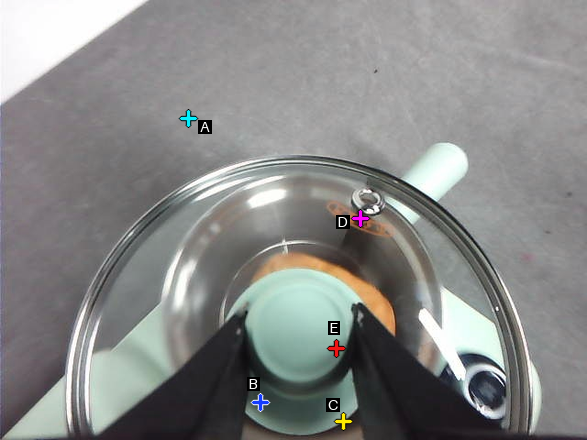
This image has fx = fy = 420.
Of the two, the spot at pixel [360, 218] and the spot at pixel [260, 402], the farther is the spot at pixel [360, 218].
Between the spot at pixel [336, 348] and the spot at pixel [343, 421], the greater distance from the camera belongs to the spot at pixel [343, 421].
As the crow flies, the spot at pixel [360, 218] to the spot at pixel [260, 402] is 0.094 m.
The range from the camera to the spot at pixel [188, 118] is 0.453 m.
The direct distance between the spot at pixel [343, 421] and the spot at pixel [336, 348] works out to 0.047 m.
